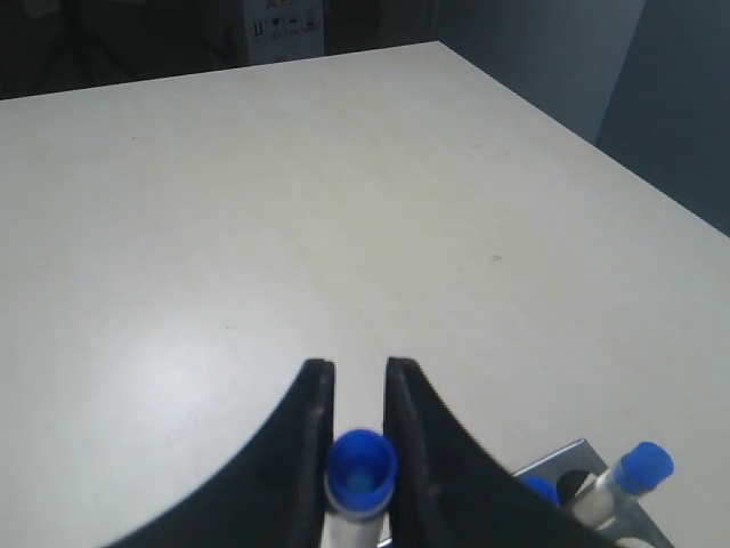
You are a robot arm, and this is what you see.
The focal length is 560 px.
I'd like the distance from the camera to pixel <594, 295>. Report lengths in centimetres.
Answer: approx. 40.4 cm
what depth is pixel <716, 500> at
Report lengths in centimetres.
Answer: approx. 29.3 cm
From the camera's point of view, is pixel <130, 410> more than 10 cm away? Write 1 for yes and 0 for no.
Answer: 1
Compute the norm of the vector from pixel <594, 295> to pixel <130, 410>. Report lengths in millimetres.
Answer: approx. 313 mm
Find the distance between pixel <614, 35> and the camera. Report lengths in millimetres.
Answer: approx. 897 mm
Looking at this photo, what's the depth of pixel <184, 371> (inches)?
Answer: approx. 13.2 in
